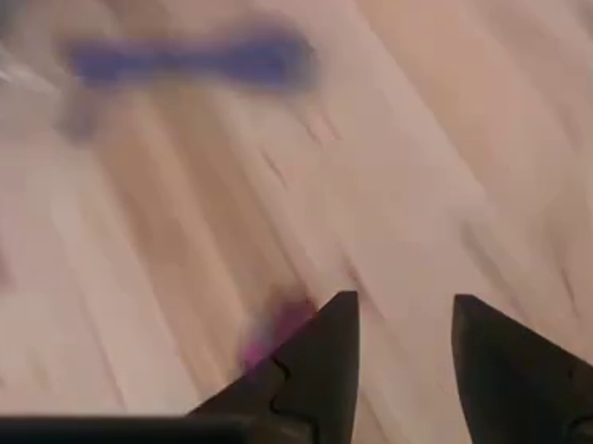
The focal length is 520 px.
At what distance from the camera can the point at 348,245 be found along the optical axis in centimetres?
24.5

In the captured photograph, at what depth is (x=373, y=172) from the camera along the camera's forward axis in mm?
245

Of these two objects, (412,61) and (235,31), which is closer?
(412,61)

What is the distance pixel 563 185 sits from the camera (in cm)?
20.7

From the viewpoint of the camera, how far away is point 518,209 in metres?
0.21

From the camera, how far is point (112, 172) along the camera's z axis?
1.039 feet

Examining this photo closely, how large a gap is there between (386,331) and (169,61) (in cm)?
19.9

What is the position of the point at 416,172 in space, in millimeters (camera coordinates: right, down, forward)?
(56, -23, 236)

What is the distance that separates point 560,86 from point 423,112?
61 millimetres

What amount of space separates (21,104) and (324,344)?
13.70 inches

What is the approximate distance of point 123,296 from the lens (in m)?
0.30

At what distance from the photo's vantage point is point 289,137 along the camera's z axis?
0.880 feet

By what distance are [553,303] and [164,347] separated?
0.19m

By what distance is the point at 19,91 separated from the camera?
0.36 m

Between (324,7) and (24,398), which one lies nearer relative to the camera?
(324,7)

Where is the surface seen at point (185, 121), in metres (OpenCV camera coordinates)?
(-0.061, -0.056, 0.299)

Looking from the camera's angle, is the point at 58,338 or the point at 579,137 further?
the point at 58,338
